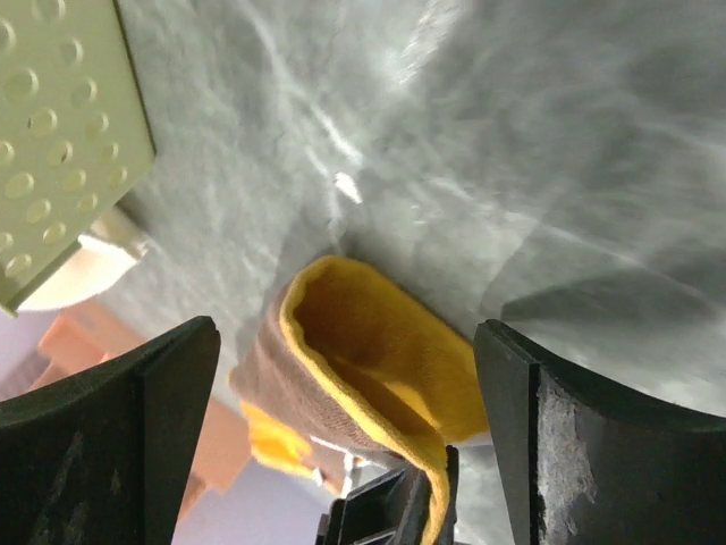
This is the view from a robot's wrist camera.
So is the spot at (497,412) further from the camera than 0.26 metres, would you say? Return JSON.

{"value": false}

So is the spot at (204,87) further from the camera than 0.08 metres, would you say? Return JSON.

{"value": true}

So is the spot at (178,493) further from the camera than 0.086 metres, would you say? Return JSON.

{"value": true}

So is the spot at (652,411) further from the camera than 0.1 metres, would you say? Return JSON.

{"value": false}

